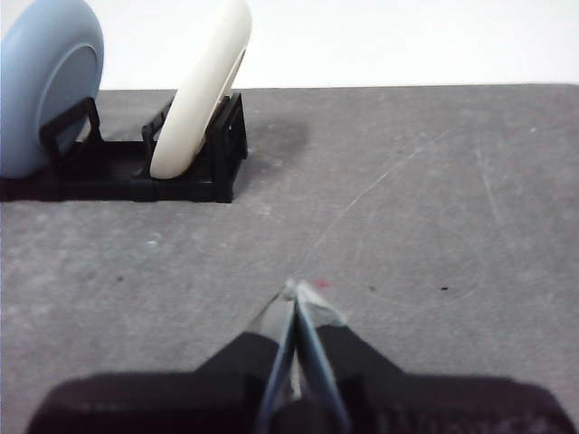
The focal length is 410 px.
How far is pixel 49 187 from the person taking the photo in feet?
1.37

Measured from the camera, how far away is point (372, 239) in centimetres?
35.4

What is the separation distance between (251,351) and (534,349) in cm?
23.5

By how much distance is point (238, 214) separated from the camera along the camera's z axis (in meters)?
0.40

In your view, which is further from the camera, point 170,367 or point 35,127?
point 35,127

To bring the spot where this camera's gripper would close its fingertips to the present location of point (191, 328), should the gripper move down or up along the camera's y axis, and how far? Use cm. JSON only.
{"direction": "down", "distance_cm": 5.1}

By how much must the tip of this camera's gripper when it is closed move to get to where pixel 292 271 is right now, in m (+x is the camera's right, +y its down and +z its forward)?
(-0.003, 0.018, 0.189)

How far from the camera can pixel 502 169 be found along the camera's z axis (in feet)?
1.48

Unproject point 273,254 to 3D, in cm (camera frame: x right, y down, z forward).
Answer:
(-1.9, 3.3, 34.2)

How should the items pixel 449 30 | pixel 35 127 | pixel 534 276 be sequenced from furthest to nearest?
pixel 449 30, pixel 35 127, pixel 534 276

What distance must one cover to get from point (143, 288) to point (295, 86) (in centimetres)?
53.5

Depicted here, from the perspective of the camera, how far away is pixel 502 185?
422 millimetres

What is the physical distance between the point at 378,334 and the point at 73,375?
0.19 m

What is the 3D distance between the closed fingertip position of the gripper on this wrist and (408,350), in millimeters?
153

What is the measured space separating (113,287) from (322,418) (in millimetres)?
271

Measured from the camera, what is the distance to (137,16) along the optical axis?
0.70 meters

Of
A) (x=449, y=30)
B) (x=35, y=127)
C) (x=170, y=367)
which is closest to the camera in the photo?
(x=170, y=367)

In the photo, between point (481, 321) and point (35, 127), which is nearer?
point (481, 321)

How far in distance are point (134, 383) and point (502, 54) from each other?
0.80 meters

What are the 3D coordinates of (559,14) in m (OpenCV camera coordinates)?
(0.427, -0.329, 0.661)

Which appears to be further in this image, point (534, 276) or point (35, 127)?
point (35, 127)

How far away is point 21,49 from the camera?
1.078 feet

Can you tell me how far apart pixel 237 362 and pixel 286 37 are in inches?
27.80

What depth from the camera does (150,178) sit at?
41.1cm

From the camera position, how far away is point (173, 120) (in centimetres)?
34.0

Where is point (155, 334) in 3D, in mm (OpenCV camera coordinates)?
(-95, 80, 274)

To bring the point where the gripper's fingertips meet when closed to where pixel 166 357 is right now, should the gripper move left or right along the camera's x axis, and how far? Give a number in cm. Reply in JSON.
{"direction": "left", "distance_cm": 8.2}
